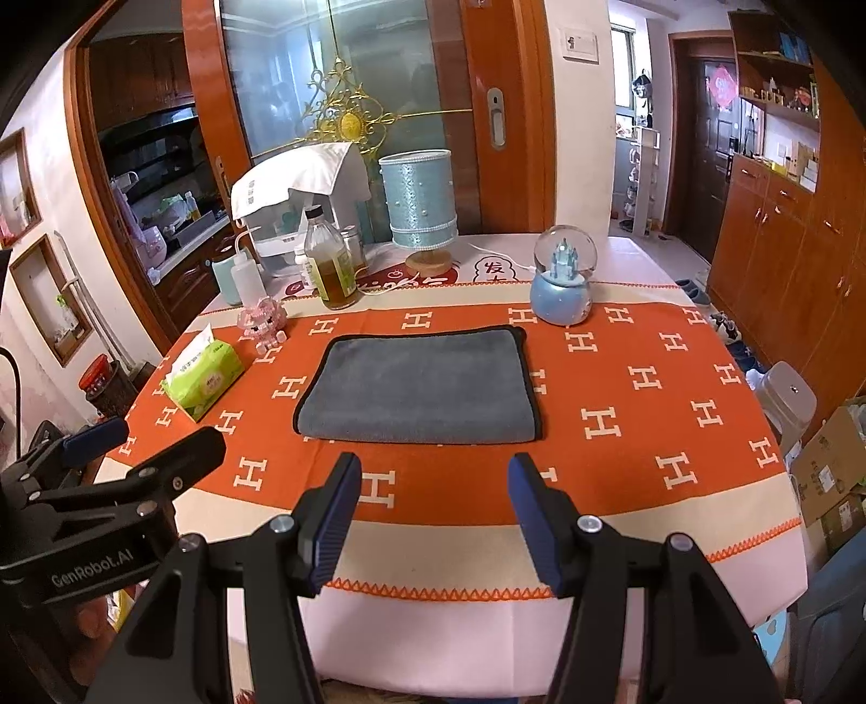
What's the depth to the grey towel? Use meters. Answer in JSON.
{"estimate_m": 0.411}

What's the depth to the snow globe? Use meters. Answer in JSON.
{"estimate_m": 0.436}

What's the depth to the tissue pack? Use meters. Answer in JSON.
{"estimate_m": 0.439}

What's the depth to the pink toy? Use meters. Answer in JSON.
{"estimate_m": 0.517}

